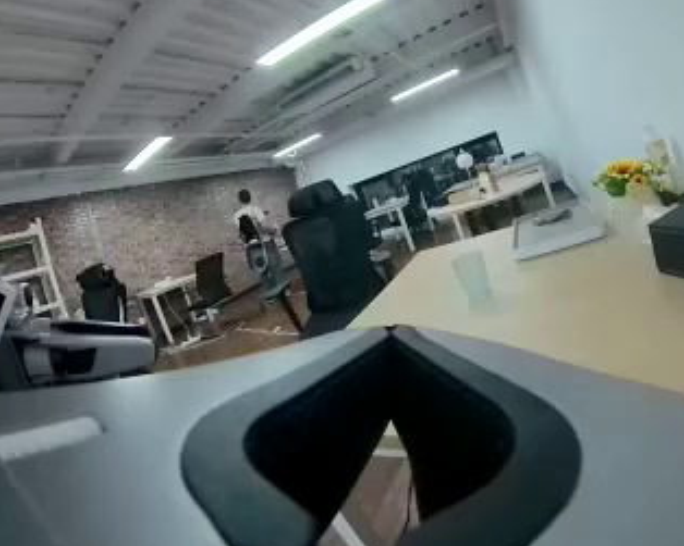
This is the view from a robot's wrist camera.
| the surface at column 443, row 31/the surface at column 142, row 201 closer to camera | the surface at column 443, row 31 |
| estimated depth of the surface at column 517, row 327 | 0.6 m |
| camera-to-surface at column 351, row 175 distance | 5.1 m |
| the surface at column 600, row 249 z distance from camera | 0.6 m |
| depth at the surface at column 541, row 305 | 0.6 m |
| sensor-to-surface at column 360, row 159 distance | 5.0 m |
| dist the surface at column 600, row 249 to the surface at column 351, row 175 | 4.7 m |
